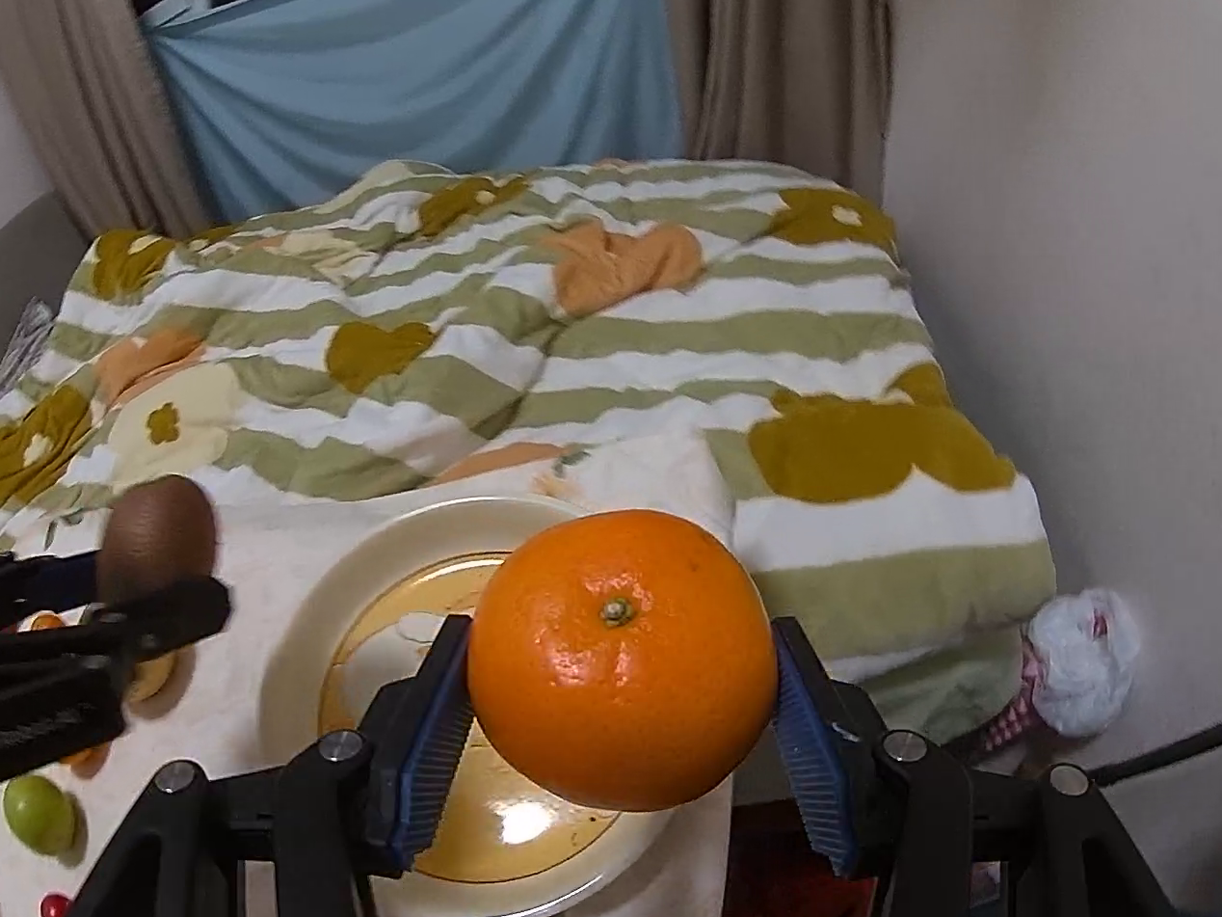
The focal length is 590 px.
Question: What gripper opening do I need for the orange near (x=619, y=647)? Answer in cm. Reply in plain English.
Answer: The orange near (x=619, y=647) is approximately 5.4 cm in width.

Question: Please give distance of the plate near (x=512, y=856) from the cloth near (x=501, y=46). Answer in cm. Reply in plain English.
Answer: As the crow flies, the plate near (x=512, y=856) to the cloth near (x=501, y=46) is 146.3 cm.

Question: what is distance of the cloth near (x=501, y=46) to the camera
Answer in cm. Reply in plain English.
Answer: The distance between the lens and the cloth near (x=501, y=46) is 107.4 cm.

